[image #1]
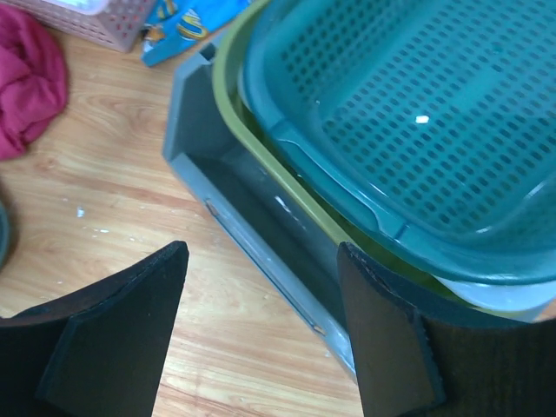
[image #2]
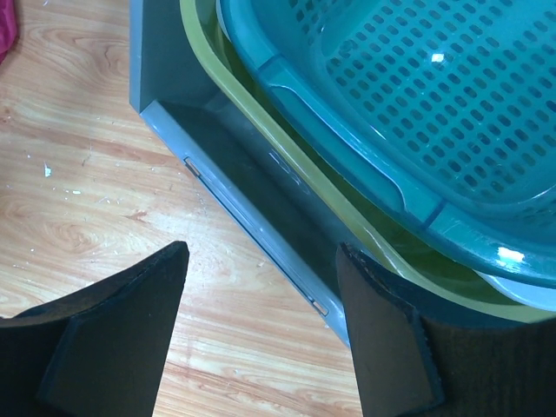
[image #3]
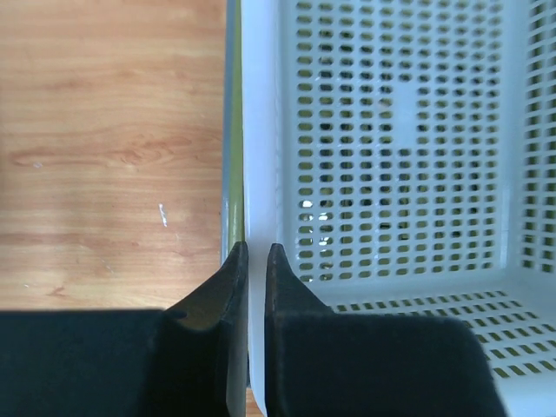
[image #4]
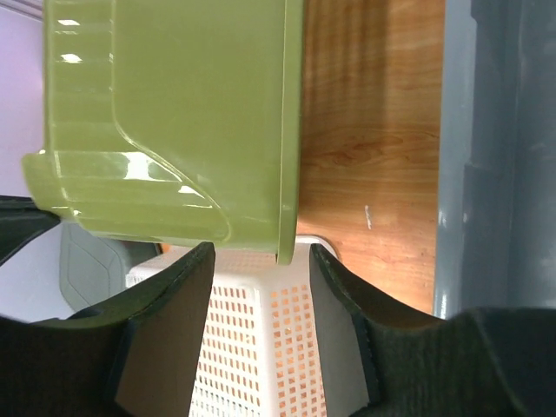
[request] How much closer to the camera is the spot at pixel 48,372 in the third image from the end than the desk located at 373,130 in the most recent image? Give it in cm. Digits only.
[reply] 31.2
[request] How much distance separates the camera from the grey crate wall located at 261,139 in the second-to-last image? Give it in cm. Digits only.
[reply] 15.0
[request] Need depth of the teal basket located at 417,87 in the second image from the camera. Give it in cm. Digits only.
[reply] 26.1
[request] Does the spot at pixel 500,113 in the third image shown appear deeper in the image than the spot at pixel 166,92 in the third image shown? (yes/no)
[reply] no
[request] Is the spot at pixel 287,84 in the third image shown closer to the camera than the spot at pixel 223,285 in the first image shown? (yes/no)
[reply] yes
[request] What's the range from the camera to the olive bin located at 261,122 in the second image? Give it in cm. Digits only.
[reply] 16.6
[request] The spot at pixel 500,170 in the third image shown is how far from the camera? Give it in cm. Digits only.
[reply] 28.5
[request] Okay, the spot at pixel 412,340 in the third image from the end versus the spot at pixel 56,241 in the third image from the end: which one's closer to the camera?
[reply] spot at pixel 412,340 in the third image from the end
